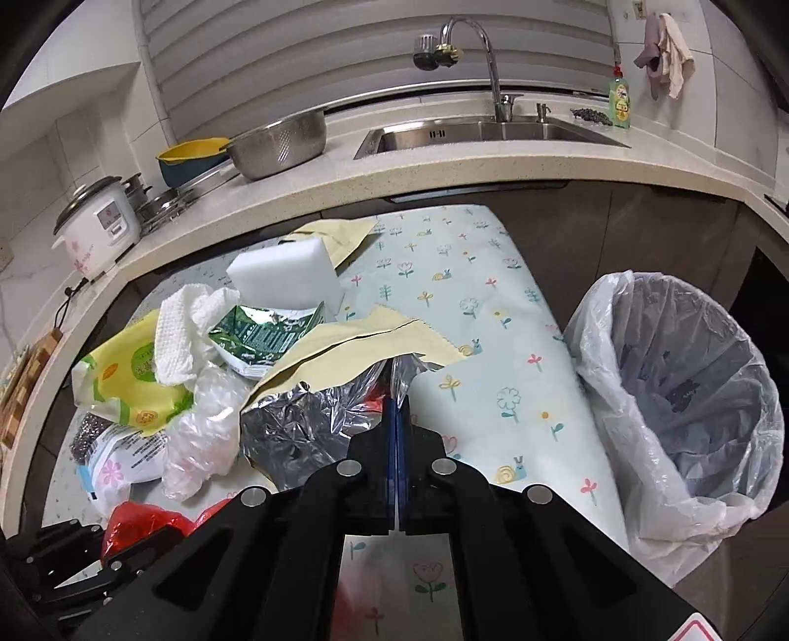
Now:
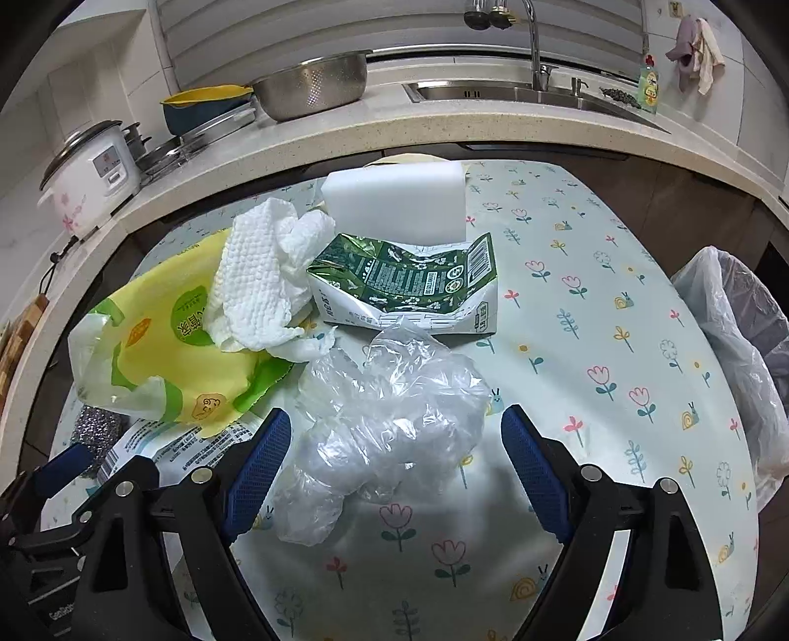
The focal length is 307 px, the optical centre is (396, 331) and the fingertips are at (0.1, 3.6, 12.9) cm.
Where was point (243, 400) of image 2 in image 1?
[172, 416]
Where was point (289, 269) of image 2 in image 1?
[199, 334]
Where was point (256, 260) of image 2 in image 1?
[172, 330]
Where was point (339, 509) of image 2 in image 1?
[188, 477]
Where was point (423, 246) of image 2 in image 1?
[297, 311]
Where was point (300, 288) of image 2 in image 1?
[209, 345]
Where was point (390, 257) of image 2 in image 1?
[269, 321]
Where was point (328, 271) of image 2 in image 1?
[219, 335]
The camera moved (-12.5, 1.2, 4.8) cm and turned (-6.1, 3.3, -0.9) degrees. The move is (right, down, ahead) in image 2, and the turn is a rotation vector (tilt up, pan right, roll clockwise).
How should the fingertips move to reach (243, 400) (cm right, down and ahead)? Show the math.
In image 1: (172, 416)
Lens distortion: too large to triangulate
Depth by eye ≈ 15.7 cm
Right of the camera ≈ -8.7 cm
Down from the camera ≈ 3.9 cm
From the fingertips = (right, down, depth) - fingertips = (-8.7, 3.9, 15.7) - (0.1, 3.6, 12.9) = (-8.8, 0.3, 2.8) cm
Between the fingers? no
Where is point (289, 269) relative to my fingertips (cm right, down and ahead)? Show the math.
In image 1: (199, 334)
Lens distortion: too large to triangulate
Depth by eye ≈ 16.4 cm
Right of the camera ≈ -6.1 cm
Down from the camera ≈ -3.5 cm
From the fingertips = (right, down, depth) - fingertips = (-6.1, -3.5, 16.4) - (0.1, 3.6, 12.9) = (-6.2, -7.1, 3.5) cm
Between the fingers? no
